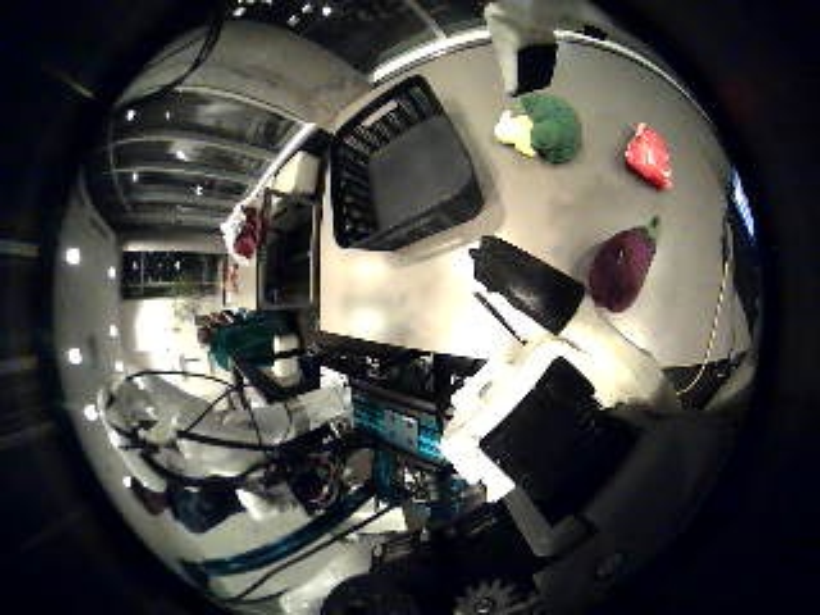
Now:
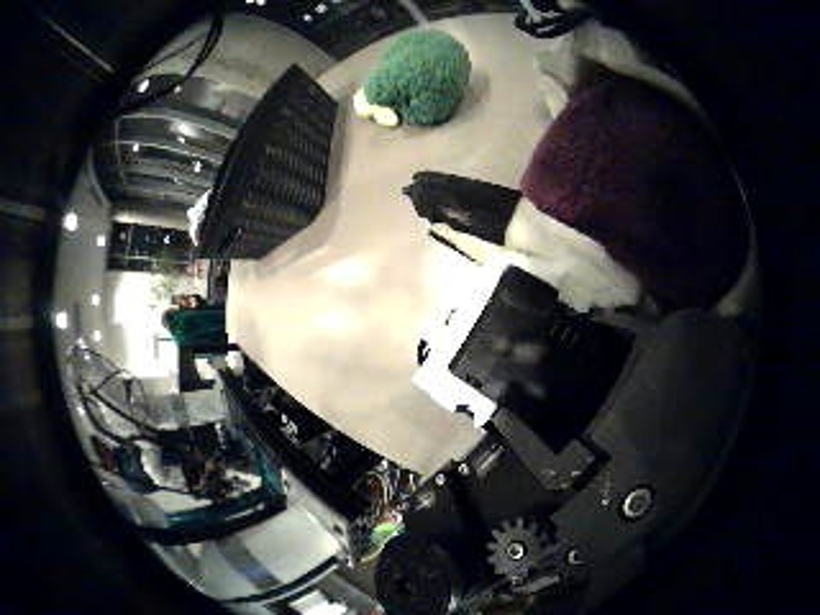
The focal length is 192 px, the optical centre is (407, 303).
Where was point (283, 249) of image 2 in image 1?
[437, 238]
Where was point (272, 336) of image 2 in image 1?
[434, 311]
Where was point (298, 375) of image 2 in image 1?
[477, 333]
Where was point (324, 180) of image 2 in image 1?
[478, 185]
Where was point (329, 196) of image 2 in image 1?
[488, 197]
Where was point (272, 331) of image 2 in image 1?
[433, 306]
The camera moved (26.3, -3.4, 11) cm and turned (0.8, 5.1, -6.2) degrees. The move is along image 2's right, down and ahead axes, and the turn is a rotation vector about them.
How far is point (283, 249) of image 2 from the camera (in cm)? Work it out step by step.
In image 1: (437, 238)
Lens distortion: too large to triangulate
Estimated depth ≈ 29.7 cm
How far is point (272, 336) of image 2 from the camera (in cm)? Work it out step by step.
In image 1: (434, 311)
Lens distortion: too large to triangulate
Estimated depth ≈ 30.3 cm
